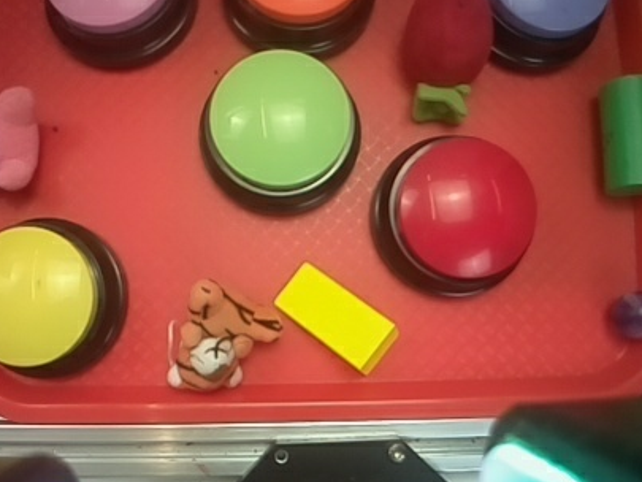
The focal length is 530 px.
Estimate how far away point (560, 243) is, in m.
0.292
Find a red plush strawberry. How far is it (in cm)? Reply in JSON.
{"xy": [446, 40], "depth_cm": 25.4}
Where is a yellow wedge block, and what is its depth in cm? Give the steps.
Position in the image: (338, 317)
Opposite edges: (288, 281), (384, 353)
Span in pixels = sqrt((384 - 288)**2 + (353 - 281)**2) = 120 px
Actual span ~ 6.4 cm
Depth = focal length * actual span / span in pixels = 530 * 6.4 / 120 = 28.3 cm
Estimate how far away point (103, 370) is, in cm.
28.3
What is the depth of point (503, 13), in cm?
27.4
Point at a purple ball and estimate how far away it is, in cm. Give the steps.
Position in the image: (636, 314)
Opposite edges: (638, 292), (638, 340)
Span in pixels = 340 - 292 = 48 px
Actual span ~ 2.6 cm
Depth = focal length * actual span / span in pixels = 530 * 2.6 / 48 = 28.7 cm
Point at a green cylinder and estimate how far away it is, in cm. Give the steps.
Position in the image: (630, 132)
Opposite edges: (627, 77), (635, 194)
Span in pixels = sqrt((635 - 627)**2 + (194 - 77)**2) = 117 px
Actual span ~ 6.6 cm
Depth = focal length * actual span / span in pixels = 530 * 6.6 / 117 = 29.9 cm
